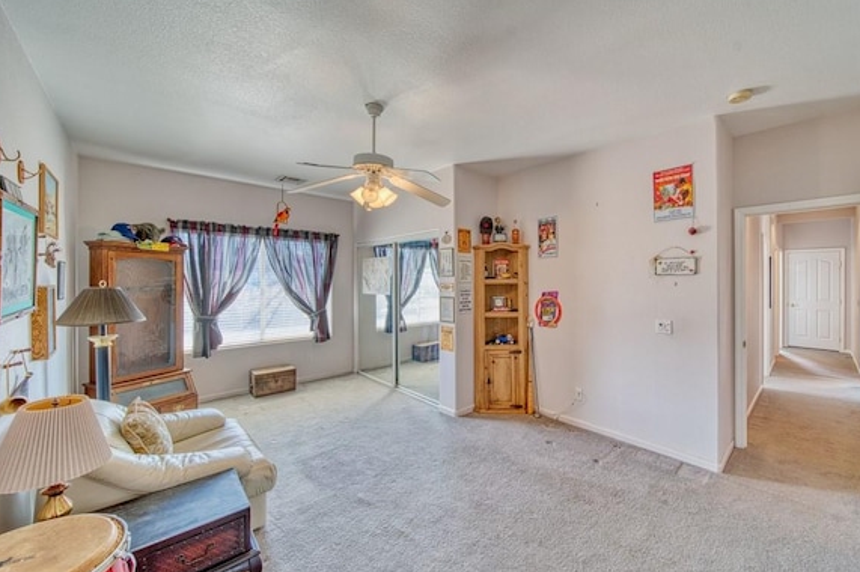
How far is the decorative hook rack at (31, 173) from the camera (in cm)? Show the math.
Edge pixels: (16, 171), (49, 171)
Physical span ≈ 16.1 cm
Apparent span = 49 − 16 = 33 px
Focal length ≈ 380 px
Depth = focal length × physical span ÷ apparent span = 380 × 16.1 ÷ 33 = 185.4 cm
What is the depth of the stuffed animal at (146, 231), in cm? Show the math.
Edge pixels: (132, 228), (164, 229)
Physical span ≈ 29.2 cm
Apparent span = √((164 − 132)² + (229 − 228)²) = 32 px
Depth = focal length × physical span ÷ apparent span = 380 × 29.2 ÷ 32 = 346.8 cm
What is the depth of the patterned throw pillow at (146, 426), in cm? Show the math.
Edge pixels: (139, 396), (139, 454)
Physical span ≈ 31.6 cm
Apparent span = 454 − 396 = 58 px
Depth = focal length × physical span ÷ apparent span = 380 × 31.6 ÷ 58 = 207.0 cm
